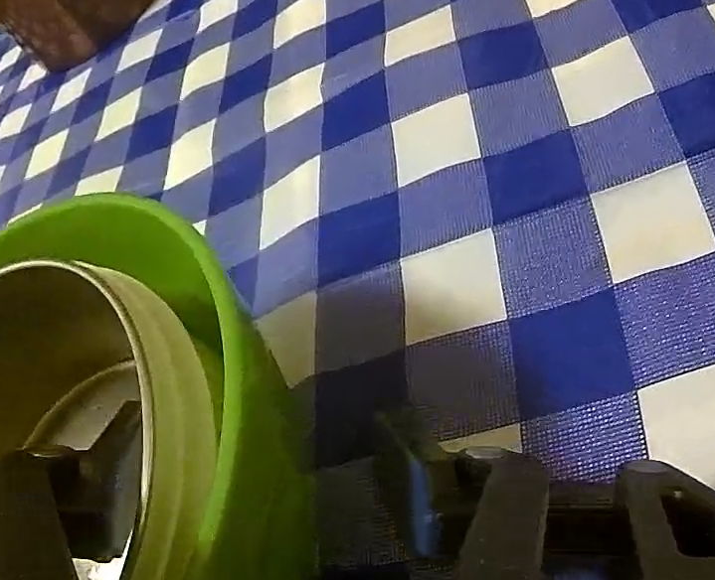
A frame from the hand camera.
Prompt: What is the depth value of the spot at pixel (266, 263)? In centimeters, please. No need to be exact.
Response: approx. 24 cm

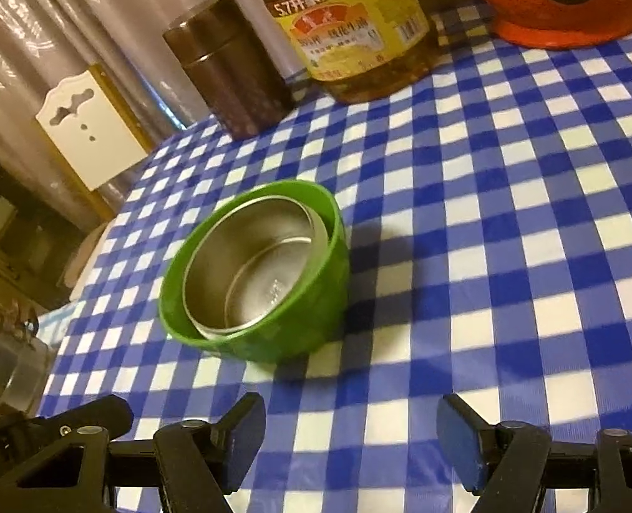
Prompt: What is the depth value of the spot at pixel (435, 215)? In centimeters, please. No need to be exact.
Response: approx. 36 cm

